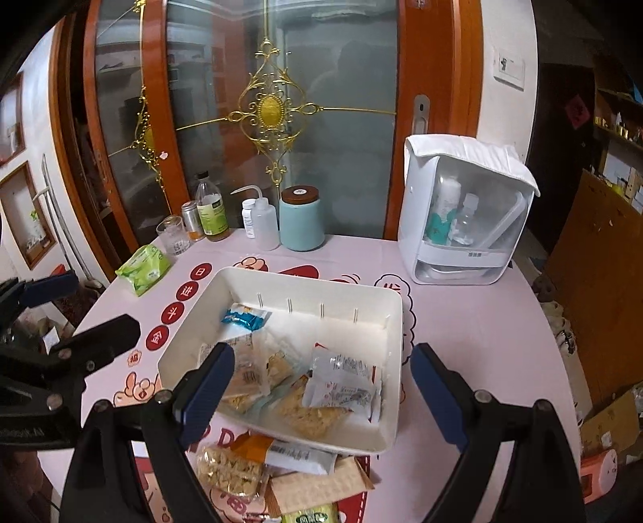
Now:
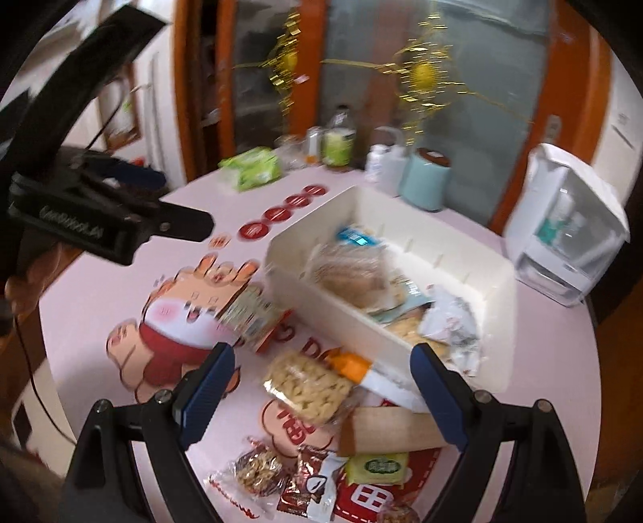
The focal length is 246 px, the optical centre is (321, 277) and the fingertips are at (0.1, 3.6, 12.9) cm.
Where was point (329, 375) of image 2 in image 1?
[240, 461]
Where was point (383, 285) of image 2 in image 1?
[256, 375]
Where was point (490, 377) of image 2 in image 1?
[387, 424]
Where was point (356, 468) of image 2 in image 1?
out of view
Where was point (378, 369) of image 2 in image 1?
[277, 447]
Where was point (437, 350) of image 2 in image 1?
[326, 415]
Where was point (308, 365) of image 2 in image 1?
[222, 457]
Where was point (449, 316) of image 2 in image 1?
[328, 381]
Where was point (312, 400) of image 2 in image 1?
[234, 482]
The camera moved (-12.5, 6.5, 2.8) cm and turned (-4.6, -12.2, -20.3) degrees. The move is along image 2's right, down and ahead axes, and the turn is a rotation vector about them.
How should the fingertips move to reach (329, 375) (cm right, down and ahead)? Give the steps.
In image 1: (240, 461)
Lens distortion: too large to triangulate
Depth by eye ≈ 23.8 cm
Right of the camera ≈ 0.8 cm
Down from the camera ≈ 10.1 cm
Offset = (right, down, depth) - fingertips = (0.8, 10.1, 23.8) - (0.1, 3.6, 12.9) = (0.7, 6.5, 10.9) cm
Between the fingers? no
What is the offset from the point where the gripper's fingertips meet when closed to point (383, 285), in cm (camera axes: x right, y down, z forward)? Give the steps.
In image 1: (256, 375)
Lens distortion: too large to triangulate
Depth by eye ≈ 27.5 cm
Right of the camera ≈ 7.1 cm
Down from the camera ≈ 0.9 cm
Offset = (right, down, depth) - fingertips = (7.1, 0.9, 27.5) - (0.1, 3.6, 12.9) = (7.0, -2.7, 14.6) cm
Between the fingers? no
